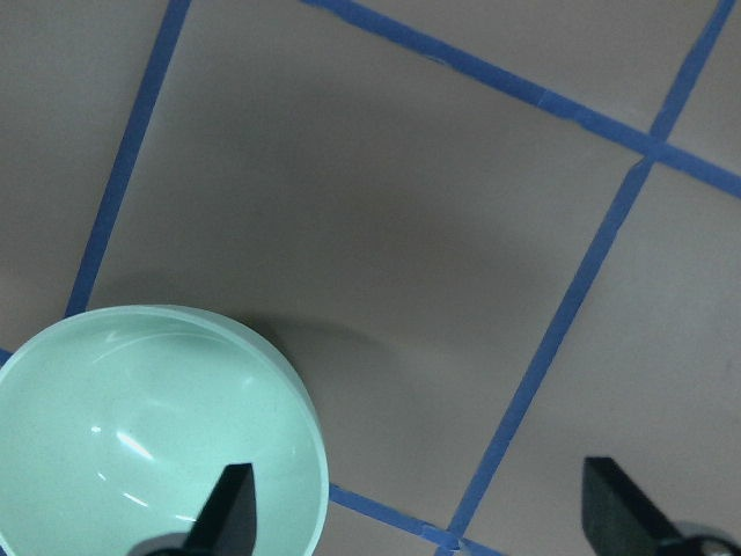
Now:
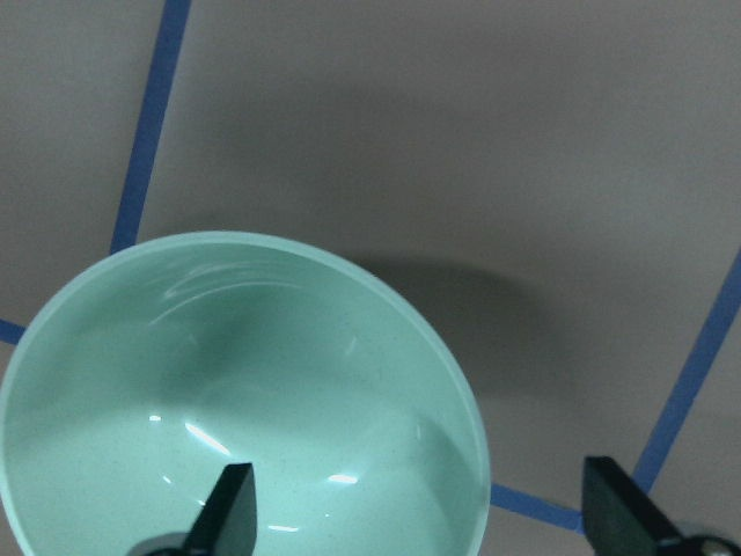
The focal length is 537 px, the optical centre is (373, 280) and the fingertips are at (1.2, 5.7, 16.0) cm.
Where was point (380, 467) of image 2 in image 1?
[268, 477]
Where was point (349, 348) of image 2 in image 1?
[249, 387]
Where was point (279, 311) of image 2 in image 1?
[199, 352]
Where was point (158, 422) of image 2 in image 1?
[97, 431]
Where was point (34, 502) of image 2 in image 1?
out of view
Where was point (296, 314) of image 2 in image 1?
[213, 356]
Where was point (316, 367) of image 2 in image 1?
[226, 397]
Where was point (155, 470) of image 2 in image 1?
[93, 468]
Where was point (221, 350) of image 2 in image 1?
[151, 379]
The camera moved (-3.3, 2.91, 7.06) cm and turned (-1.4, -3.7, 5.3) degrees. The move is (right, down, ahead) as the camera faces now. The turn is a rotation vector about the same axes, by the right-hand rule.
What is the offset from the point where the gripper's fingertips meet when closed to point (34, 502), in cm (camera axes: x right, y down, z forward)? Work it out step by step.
In image 1: out of view, so can't triangulate
Depth ≈ 17.2 cm
Right of the camera = (x - centre x) · depth / focal length = (34 - 373) · 17.2 / 537 = -10.9 cm
Down from the camera = (y - centre y) · depth / focal length = (502 - 280) · 17.2 / 537 = 7.1 cm
From the fingertips = (right, down, depth) - fingertips = (-10.9, 7.1, 17.2) - (1.2, 5.7, 16.0) = (-12.1, 1.4, 1.2) cm
If I closed now, would that point be between the fingertips? no
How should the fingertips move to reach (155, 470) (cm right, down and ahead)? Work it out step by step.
In image 1: (93, 468)
Lens distortion: small
Without the rotation = (93, 468) rotated by (1.4, 3.7, -5.3) degrees = (155, 471)
Parallax in y = 471 - 470 = 1 px, too small to triangulate
Depth ≈ 20.4 cm
Right of the camera = (x - centre x) · depth / focal length = (155 - 373) · 20.4 / 537 = -8.3 cm
Down from the camera = (y - centre y) · depth / focal length = (470 - 280) · 20.4 / 537 = 7.2 cm
From the fingertips = (right, down, depth) - fingertips = (-8.3, 7.2, 20.4) - (1.2, 5.7, 16.0) = (-9.5, 1.5, 4.4) cm
If I closed now, would that point be between the fingertips? no
